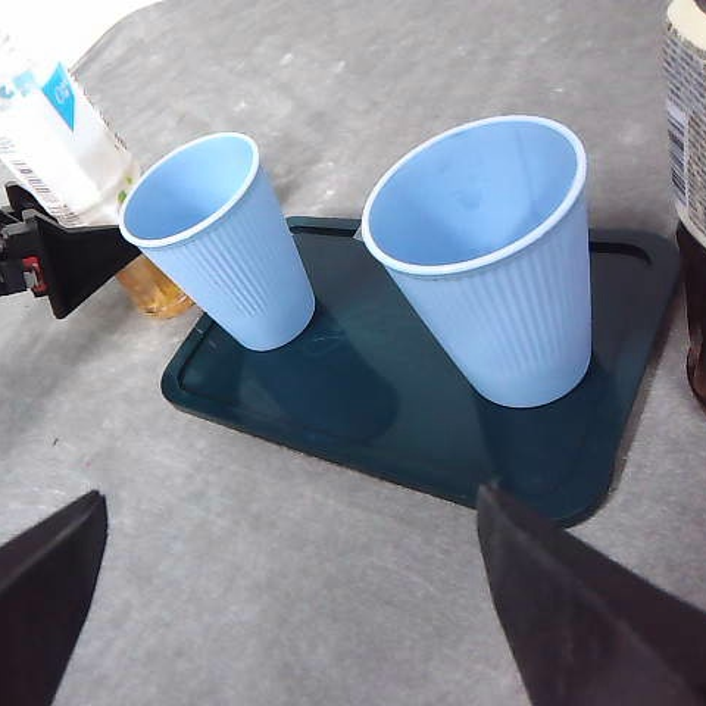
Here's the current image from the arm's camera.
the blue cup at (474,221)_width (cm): 7.5
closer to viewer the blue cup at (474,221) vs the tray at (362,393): blue cup
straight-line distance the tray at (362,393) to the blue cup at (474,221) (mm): 107
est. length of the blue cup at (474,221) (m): 0.118
